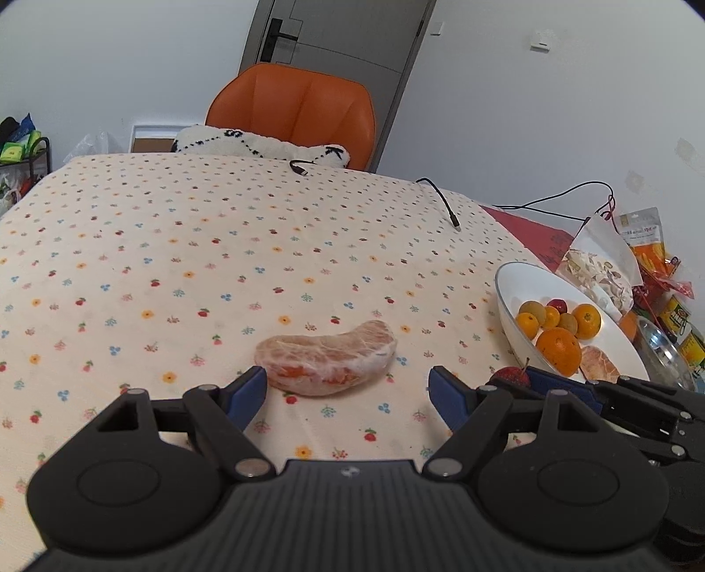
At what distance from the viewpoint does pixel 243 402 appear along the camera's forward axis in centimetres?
11.6

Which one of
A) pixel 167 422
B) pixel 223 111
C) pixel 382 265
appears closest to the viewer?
pixel 167 422

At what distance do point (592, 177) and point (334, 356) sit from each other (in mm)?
1007

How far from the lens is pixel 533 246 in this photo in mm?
536

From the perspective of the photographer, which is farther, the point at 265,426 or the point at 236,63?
the point at 236,63

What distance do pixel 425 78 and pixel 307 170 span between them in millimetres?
1400

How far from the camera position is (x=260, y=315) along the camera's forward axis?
0.21 m

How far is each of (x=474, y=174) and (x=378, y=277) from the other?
3.710 feet

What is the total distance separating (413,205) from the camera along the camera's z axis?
471 mm

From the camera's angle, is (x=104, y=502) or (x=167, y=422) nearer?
(x=104, y=502)

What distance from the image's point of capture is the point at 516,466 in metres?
0.06

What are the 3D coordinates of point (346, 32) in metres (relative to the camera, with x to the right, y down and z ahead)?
(-0.015, -1.324, 1.269)

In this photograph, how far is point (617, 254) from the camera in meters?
0.38

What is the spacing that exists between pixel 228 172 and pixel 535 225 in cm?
66.9

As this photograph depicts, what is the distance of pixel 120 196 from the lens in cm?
27.1

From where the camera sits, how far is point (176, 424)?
8.9 centimetres

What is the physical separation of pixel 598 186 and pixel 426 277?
842mm

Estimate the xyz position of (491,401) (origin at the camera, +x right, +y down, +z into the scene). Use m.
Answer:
(0.044, 0.033, 0.091)

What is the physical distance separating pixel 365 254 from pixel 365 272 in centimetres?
2.5

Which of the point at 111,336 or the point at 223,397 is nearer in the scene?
the point at 223,397

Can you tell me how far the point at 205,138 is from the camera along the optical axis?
2.343 ft

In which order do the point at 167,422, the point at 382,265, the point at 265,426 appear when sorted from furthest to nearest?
the point at 382,265 > the point at 265,426 > the point at 167,422

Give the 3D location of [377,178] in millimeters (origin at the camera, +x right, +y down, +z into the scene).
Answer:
(47, -199, 539)
